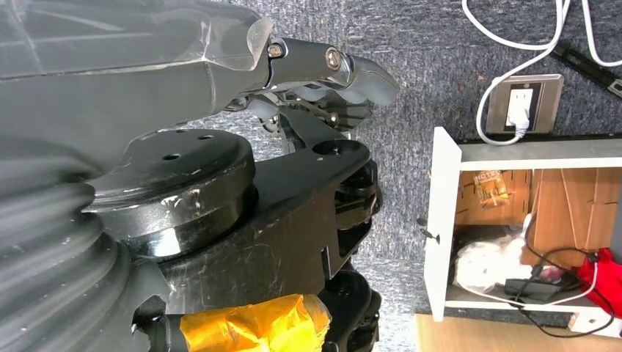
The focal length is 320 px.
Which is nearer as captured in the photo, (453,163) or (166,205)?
(166,205)

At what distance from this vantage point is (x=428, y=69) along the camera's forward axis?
60.5 centimetres

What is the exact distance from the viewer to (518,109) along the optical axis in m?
0.593

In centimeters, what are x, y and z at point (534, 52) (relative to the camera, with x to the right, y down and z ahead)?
(39.8, -22.6, 55.9)

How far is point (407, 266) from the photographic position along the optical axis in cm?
81.4

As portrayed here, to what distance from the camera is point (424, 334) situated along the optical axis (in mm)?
805

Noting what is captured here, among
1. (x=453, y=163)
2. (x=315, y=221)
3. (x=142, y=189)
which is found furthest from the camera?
(x=453, y=163)

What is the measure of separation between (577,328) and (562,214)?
301 millimetres

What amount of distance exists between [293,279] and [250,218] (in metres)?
0.063

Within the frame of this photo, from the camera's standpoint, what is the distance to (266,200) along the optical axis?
8.29 inches

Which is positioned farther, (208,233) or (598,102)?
(598,102)

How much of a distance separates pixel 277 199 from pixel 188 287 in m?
0.077

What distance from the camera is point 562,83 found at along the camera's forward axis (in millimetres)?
571

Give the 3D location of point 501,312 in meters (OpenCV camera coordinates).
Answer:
(0.487, 0.344, 0.806)

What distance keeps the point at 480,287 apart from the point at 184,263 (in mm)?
664

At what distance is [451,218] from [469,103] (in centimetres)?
23.1

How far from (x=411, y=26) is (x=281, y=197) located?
512 millimetres

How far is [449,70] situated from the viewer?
1.965ft

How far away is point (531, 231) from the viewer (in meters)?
0.618

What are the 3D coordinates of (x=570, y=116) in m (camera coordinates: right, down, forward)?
(0.488, -0.116, 0.591)

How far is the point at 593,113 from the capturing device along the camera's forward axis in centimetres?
58.2

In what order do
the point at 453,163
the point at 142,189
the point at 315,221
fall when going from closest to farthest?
1. the point at 142,189
2. the point at 315,221
3. the point at 453,163
